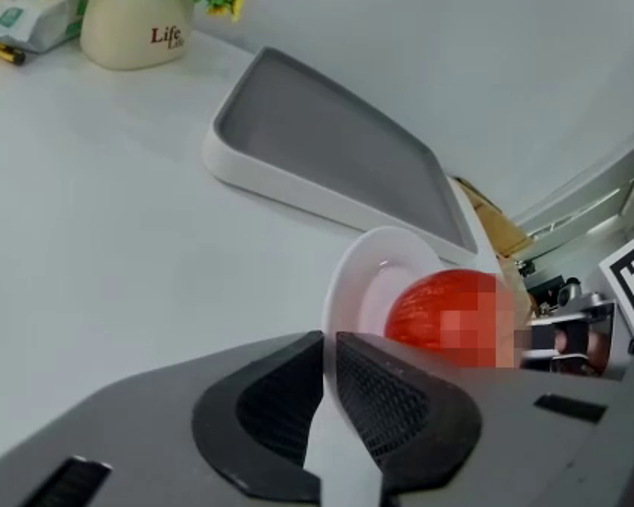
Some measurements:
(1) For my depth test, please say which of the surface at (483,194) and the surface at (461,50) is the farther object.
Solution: surface at (483,194)
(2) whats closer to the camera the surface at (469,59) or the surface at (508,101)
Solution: surface at (469,59)
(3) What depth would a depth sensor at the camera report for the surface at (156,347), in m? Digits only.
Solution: 0.104
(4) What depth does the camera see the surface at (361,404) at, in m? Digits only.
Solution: 0.089
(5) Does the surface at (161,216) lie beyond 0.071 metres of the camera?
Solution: Yes.
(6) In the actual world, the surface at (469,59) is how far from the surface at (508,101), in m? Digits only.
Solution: 0.234
